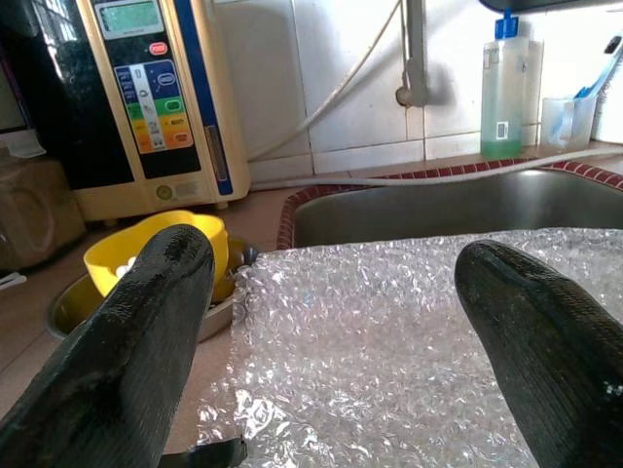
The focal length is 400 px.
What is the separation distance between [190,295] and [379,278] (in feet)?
0.601

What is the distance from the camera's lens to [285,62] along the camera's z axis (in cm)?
61.7

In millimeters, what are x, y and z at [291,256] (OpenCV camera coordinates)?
(-16, 16, 276)

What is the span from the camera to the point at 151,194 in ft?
1.673

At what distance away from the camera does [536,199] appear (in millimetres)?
588

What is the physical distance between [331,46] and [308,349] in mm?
533

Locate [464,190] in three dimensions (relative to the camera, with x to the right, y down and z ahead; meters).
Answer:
(0.230, -0.066, 0.599)

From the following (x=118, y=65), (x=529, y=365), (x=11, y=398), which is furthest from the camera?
(x=118, y=65)

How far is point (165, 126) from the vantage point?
48.1 centimetres

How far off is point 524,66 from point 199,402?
0.622 metres

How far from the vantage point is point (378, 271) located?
25.8 cm

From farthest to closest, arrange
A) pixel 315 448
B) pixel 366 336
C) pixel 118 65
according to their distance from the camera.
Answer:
pixel 118 65 → pixel 366 336 → pixel 315 448

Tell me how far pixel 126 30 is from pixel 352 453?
0.483 meters

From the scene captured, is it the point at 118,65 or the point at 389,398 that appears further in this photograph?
the point at 118,65

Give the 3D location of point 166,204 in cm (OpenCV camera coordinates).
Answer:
(-19.6, -3.9, 51.6)

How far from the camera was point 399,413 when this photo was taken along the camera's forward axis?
177mm

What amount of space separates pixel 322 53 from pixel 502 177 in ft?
1.110

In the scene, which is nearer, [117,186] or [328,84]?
[117,186]

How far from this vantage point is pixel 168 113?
1.561 feet

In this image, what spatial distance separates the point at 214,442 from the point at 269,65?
56.4cm

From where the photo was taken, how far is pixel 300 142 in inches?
26.07

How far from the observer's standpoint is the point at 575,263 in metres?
0.237

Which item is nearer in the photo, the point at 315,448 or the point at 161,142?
the point at 315,448
